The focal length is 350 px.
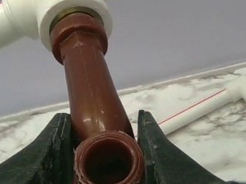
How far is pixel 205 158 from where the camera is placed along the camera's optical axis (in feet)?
1.72

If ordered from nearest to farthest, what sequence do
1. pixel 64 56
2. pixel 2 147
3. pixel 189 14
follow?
pixel 64 56, pixel 189 14, pixel 2 147

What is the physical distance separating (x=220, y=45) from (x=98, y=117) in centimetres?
51.8

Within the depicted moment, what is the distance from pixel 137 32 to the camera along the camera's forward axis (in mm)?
597

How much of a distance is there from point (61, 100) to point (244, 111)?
38.7cm

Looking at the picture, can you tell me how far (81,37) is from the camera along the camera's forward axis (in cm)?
15.6

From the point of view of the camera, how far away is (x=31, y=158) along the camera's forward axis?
93mm

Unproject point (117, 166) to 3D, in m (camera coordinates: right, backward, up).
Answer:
(-0.002, -0.113, -0.024)

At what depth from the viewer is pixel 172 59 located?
0.64 metres

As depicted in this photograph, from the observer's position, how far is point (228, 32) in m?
0.58

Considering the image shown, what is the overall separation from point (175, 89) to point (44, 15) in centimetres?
50.2

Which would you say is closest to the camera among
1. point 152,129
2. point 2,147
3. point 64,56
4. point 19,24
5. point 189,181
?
point 189,181

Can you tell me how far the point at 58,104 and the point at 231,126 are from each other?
1.255 ft

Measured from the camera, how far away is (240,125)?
53.7 centimetres

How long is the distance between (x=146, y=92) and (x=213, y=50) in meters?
0.15

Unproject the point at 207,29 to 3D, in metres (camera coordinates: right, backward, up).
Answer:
(0.141, -0.576, 0.106)

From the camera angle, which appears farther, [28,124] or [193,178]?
[28,124]

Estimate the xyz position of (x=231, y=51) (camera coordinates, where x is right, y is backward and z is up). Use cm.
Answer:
(19.1, -60.6, 7.2)

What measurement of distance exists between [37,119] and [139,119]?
25.70 inches

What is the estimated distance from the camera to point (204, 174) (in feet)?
0.27

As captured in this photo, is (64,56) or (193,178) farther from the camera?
(64,56)

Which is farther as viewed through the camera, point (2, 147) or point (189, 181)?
point (2, 147)

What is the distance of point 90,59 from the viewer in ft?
0.48
